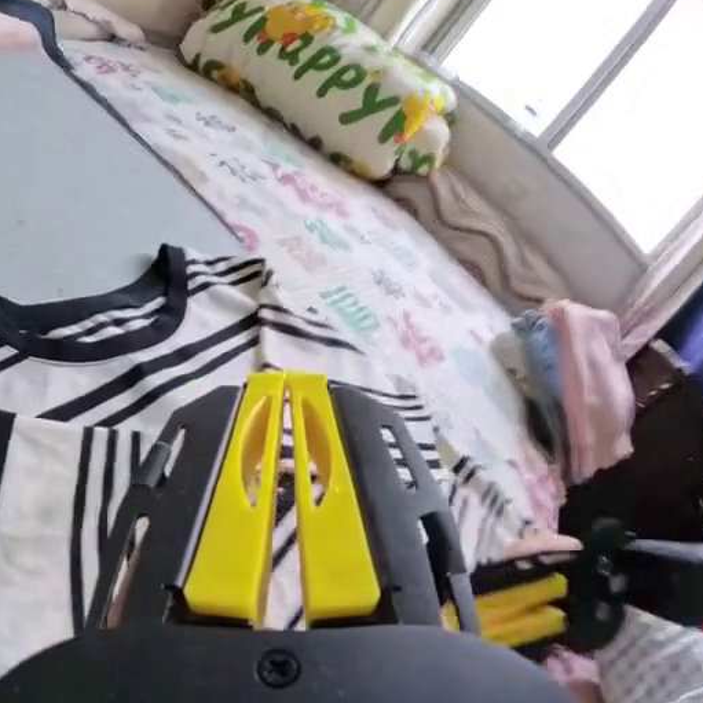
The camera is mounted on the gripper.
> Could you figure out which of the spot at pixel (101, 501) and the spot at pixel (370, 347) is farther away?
the spot at pixel (370, 347)
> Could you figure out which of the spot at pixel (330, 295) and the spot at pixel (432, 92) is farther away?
the spot at pixel (432, 92)
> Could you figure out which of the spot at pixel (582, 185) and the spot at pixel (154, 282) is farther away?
the spot at pixel (582, 185)
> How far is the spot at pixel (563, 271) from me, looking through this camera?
148.2 centimetres
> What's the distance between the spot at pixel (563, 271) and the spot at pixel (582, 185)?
38.3 centimetres
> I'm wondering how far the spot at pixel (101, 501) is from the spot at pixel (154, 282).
22.2 centimetres
